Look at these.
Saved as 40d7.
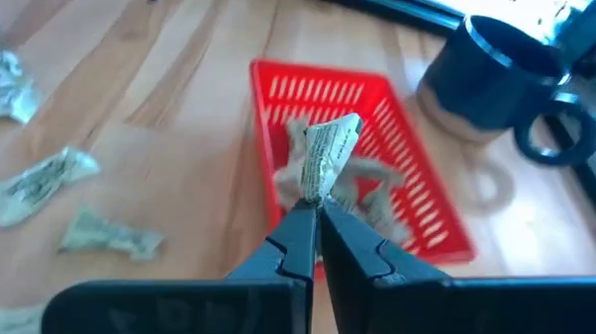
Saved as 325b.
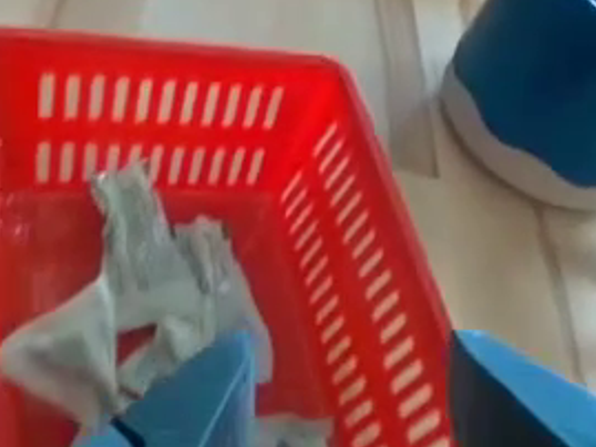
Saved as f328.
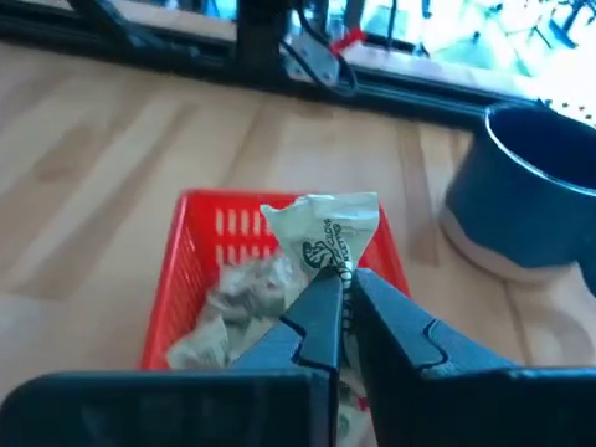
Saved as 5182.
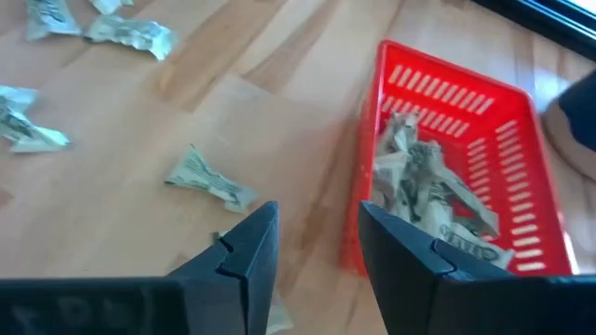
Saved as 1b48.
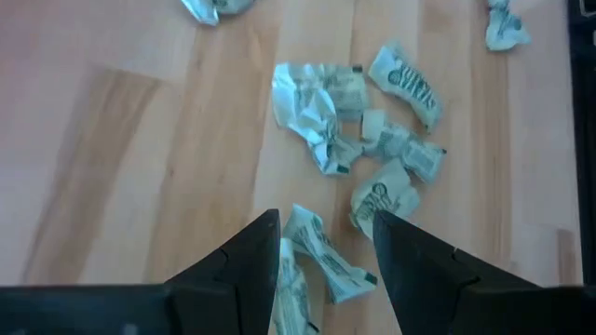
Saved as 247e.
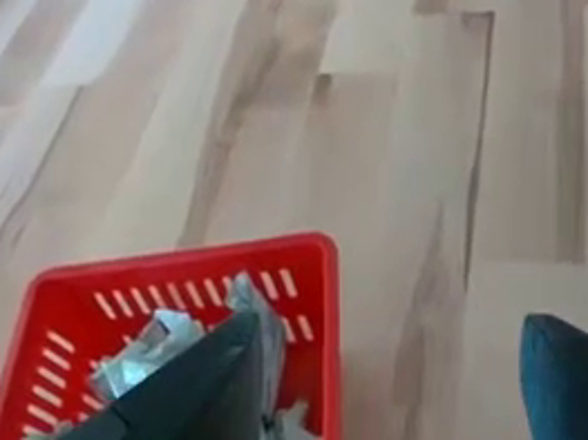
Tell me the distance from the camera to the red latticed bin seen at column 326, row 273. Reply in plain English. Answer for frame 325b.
227 mm, roughly.
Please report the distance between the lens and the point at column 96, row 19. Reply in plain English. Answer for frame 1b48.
Depth: 143 mm.
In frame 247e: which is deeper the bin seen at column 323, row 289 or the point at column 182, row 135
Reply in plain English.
The point at column 182, row 135 is farther.
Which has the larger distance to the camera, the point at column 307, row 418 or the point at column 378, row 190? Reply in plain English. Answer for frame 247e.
It's the point at column 378, row 190.
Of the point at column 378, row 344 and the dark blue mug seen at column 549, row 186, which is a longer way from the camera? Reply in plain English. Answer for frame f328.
Probably the dark blue mug seen at column 549, row 186.
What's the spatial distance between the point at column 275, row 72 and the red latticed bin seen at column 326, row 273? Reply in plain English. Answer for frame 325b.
approx 65 mm
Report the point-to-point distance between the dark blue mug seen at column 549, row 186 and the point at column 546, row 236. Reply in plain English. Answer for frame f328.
My estimate is 36 mm.
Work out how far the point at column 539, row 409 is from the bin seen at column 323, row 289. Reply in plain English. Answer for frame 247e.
That's roughly 135 mm.
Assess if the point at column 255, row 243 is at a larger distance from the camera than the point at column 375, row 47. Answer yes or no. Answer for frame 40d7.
no
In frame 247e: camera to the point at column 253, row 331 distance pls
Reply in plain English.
99 mm.
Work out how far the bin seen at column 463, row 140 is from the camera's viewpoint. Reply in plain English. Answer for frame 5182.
239 mm.
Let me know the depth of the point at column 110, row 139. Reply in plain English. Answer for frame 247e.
About 388 mm.
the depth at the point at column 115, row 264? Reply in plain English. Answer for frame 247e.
261 mm from the camera.
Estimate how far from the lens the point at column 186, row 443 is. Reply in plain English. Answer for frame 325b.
Roughly 68 mm.
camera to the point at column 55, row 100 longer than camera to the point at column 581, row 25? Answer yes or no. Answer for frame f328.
no
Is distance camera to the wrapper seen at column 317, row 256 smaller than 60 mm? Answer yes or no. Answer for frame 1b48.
no
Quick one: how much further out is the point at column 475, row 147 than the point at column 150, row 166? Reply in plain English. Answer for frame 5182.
The point at column 475, row 147 is 52 mm farther back.
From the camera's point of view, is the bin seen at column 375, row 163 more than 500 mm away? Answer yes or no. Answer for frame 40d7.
no
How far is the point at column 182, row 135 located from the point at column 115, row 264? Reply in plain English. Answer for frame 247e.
Estimated: 130 mm.
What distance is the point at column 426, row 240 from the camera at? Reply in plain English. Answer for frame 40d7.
204 mm.
